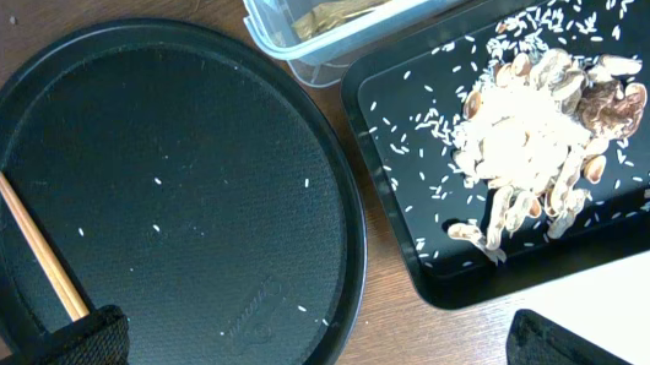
Q: Distance, the surface at (388, 238) to the surface at (502, 338)? A rough figure will do.
A: 12 cm
Q: What's the spatial distance between the surface at (438, 327) and the surface at (498, 260)? A rough figure will do.
A: 7 cm
Q: Find the distance between the surface at (104, 348) and the camera. A rough figure will do.
A: 8 cm
Q: Find out if the surface at (498, 260) is farther than 14 cm from the camera
A: Yes
